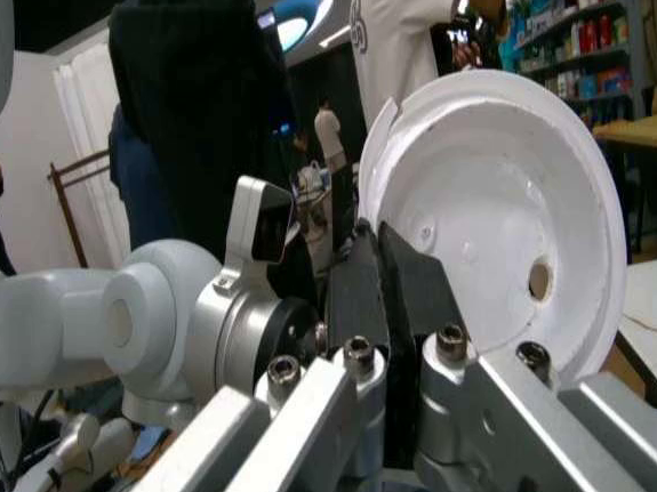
the surface at (78,99) distance to camera - 2.8m
sensor-to-surface at (631,170) distance - 2.1m
camera-nearest of the surface at (151,128) and the surface at (656,126) - the surface at (151,128)
larger camera distance the surface at (102,120) or the surface at (221,17) - the surface at (102,120)
range to the surface at (73,118) - 2.8m
